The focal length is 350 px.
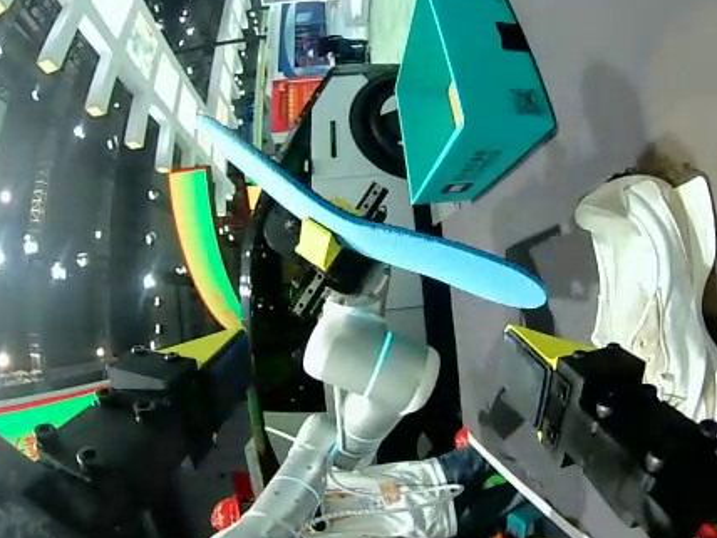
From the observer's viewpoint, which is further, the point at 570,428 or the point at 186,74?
the point at 186,74

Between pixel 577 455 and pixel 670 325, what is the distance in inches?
7.48

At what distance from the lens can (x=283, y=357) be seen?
273.4 centimetres

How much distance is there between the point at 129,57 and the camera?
506.3 centimetres

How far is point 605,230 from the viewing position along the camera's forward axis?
22.4 centimetres

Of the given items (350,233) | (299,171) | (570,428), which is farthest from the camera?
(299,171)

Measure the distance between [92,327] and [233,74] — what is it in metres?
6.38

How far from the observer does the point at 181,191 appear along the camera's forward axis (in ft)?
22.13

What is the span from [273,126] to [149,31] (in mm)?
3671

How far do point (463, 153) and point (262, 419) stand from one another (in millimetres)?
2769

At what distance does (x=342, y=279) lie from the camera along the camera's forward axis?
0.31m

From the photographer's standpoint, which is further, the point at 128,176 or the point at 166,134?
the point at 166,134

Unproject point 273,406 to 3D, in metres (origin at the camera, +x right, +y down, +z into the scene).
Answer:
(-0.683, 1.134, 2.690)

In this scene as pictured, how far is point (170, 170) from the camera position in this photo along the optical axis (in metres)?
6.79

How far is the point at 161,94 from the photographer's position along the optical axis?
6196 millimetres

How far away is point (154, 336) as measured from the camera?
651.2cm

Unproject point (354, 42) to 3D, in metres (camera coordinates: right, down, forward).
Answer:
(-0.128, -4.389, 5.946)

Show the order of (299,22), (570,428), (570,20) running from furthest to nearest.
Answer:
(299,22) > (570,20) > (570,428)

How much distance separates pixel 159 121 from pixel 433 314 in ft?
23.29

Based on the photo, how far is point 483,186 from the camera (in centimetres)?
65.1

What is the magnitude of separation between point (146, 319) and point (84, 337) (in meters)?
1.60

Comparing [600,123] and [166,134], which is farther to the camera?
[166,134]

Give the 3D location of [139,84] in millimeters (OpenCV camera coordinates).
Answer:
(-4577, -3507, 5539)
